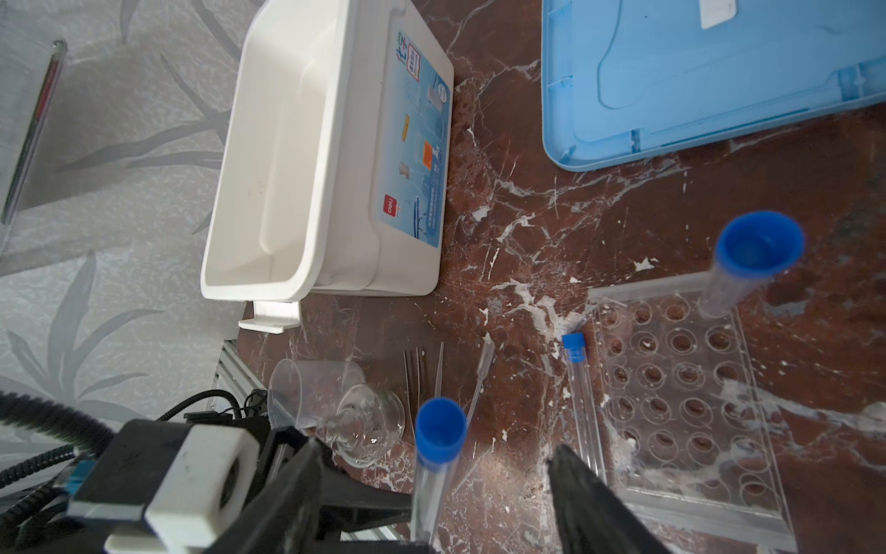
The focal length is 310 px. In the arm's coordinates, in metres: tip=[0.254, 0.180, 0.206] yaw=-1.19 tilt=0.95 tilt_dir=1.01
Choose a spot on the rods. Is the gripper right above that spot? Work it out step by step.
Rods: at (419, 386)
Going straight down, the gripper lands at: (432, 456)
Error right in the image: about -0.175 m
Error up in the image: about 0.004 m
Image right, in the arm's axes = (cos(yaw), sin(yaw)) = (cos(-1.19), sin(-1.19)) = (0.372, -0.928)
Image up, in the arm's axes = (-sin(yaw), cos(yaw)) = (0.928, 0.372)
Move = error right * image right + error up * image up = -0.175 * (0.372, -0.928) + 0.004 * (0.928, 0.372) = (-0.061, 0.164) m
New position = tip + move = (0.254, 0.180) + (-0.061, 0.164) = (0.193, 0.344) m
Distance to move = sqrt((-0.061)^2 + 0.164^2) = 0.175 m
Lined up (within 0.02 m)? 0.175 >= 0.02, so no
